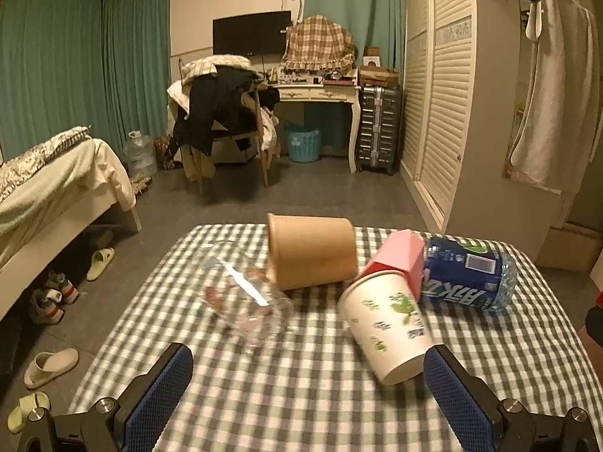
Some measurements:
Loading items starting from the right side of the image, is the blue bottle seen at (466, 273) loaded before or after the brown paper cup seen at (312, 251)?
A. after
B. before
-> B
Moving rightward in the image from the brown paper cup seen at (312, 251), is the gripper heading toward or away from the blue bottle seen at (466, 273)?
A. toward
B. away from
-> A
